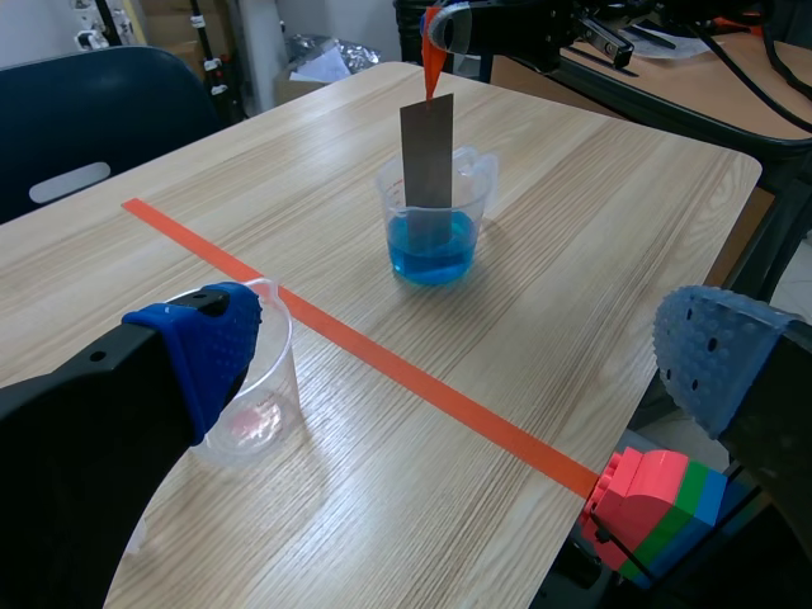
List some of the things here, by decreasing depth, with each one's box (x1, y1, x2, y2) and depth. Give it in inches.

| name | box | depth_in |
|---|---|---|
| cardboard box | [274, 66, 329, 107] | 85.0 |
| dark blue chair | [0, 47, 221, 223] | 28.7 |
| clear plastic cup | [376, 147, 499, 285] | 16.0 |
| clear plastic cup | [193, 279, 302, 467] | 11.3 |
| colorful toy block | [579, 449, 726, 587] | 10.0 |

